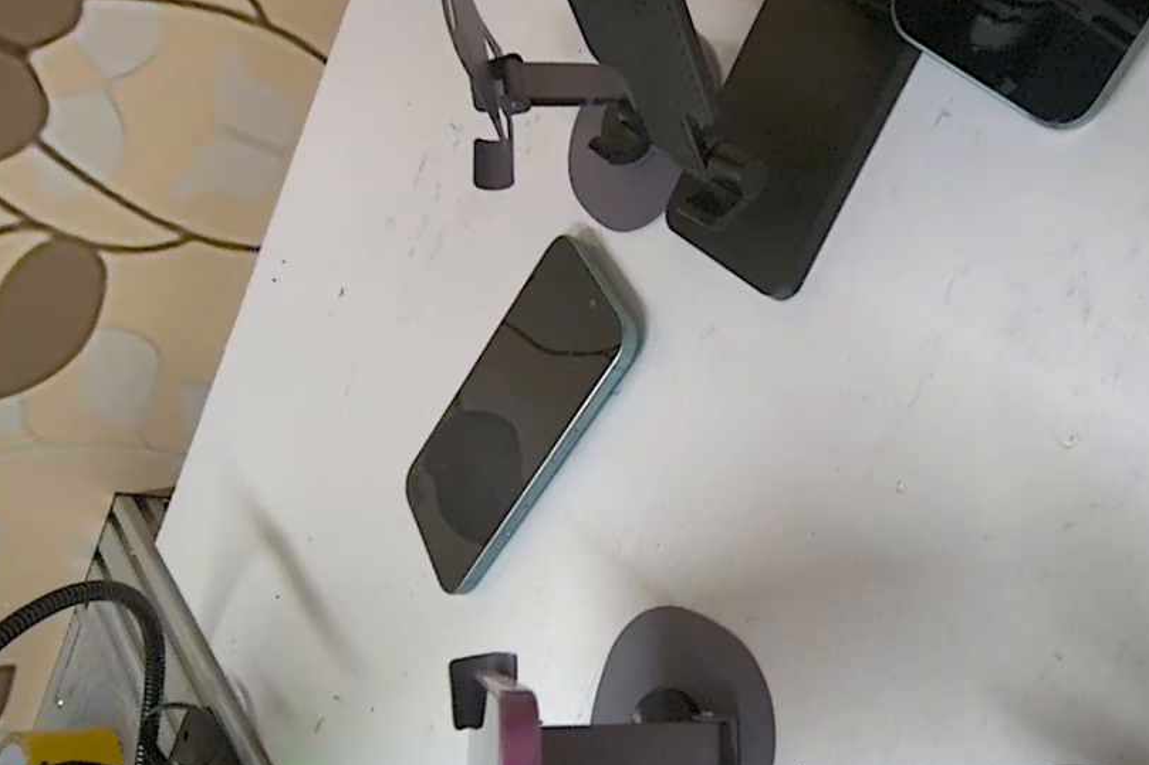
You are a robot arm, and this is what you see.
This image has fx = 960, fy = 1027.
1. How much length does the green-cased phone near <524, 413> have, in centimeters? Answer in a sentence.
The true length of the green-cased phone near <524, 413>, not its pixel size, is 15.0cm.
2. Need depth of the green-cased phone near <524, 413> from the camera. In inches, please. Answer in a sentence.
The depth of the green-cased phone near <524, 413> is 15.9in.
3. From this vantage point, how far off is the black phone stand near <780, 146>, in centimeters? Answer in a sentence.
From where the picture was taken, the black phone stand near <780, 146> is about 33.8cm away.
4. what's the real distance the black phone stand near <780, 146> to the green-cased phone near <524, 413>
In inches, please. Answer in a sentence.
The black phone stand near <780, 146> and the green-cased phone near <524, 413> sit about 5.9in from each other.
